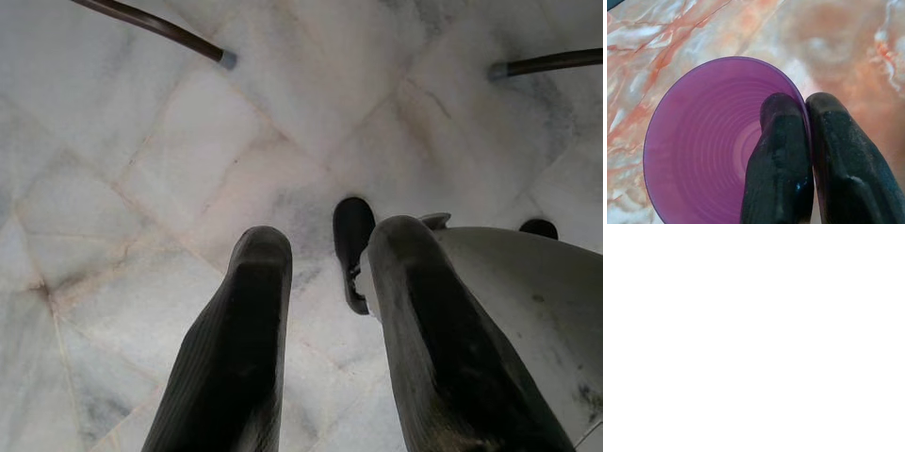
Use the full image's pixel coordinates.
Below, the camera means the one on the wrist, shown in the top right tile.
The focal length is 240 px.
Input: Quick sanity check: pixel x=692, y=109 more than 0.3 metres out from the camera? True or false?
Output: False.
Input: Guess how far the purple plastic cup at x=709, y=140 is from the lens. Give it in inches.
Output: 5.7 inches.
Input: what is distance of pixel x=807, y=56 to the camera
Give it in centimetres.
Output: 23.5 centimetres.
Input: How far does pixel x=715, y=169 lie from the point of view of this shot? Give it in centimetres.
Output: 14.3 centimetres.
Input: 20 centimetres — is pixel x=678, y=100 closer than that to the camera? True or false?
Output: True.
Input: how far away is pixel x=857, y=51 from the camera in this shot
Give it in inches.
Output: 8.7 inches.
